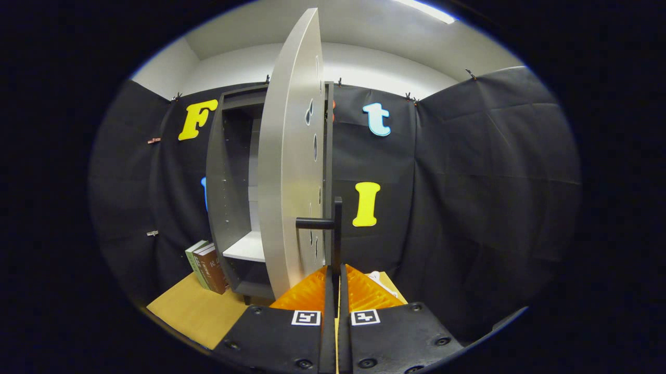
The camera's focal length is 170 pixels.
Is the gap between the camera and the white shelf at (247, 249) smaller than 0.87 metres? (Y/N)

Y.

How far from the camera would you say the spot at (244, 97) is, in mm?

403 millimetres.

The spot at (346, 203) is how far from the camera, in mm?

999 millimetres.

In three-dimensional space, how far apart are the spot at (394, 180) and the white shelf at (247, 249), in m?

0.921 metres.

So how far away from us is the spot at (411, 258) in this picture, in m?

1.050 metres.

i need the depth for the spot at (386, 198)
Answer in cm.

104.5 centimetres.

